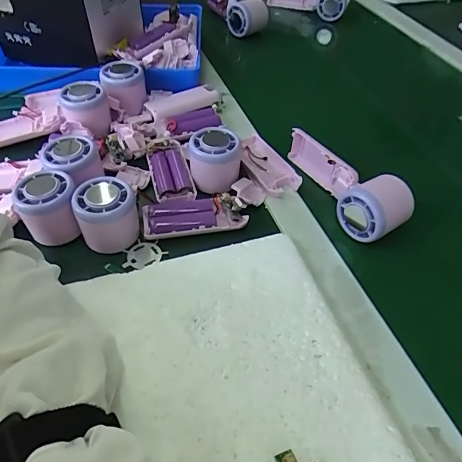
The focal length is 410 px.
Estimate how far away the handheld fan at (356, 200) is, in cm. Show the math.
Edges: (287, 155), (411, 216)
True span ~ 15.3 cm
Span in pixels = sqrt((411 - 287)**2 + (216 - 155)**2) = 138 px
Distance from the camera = focal length * true span / span in pixels = 410 * 15.3 / 138 = 45.5 cm
